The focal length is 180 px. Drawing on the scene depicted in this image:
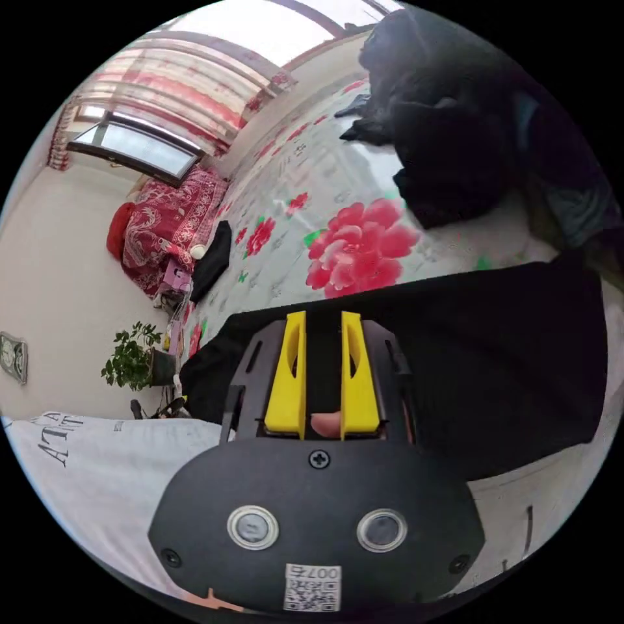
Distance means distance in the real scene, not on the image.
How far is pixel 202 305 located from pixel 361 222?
90.5cm

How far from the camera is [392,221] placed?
11.07 inches

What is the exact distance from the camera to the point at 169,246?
1075mm

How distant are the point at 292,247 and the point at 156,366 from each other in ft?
3.765

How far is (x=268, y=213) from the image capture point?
24.75 inches

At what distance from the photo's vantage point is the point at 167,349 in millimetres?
1196

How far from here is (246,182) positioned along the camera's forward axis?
3.586 ft

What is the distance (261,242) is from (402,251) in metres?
0.489

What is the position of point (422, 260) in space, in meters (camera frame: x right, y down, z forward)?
(0.160, -0.087, 0.235)

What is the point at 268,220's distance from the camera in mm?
604

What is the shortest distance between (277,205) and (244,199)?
57.3 centimetres

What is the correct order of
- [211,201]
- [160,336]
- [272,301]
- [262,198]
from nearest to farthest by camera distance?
1. [272,301]
2. [262,198]
3. [160,336]
4. [211,201]

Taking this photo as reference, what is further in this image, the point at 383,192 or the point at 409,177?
the point at 383,192

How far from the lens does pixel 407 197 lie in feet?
0.767

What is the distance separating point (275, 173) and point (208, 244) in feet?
2.593

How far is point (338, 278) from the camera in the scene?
33.0 cm

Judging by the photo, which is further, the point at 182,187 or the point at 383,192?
the point at 182,187

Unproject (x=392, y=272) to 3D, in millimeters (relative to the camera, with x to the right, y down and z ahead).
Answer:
(121, -73, 264)

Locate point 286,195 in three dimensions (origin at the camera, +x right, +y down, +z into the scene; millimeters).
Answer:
(-101, -454, 574)

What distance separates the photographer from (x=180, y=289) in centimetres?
121.9

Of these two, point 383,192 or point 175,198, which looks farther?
point 175,198

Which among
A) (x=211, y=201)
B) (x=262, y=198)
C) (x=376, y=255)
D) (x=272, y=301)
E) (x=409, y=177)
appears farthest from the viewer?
(x=211, y=201)

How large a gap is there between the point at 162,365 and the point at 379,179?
4.665ft
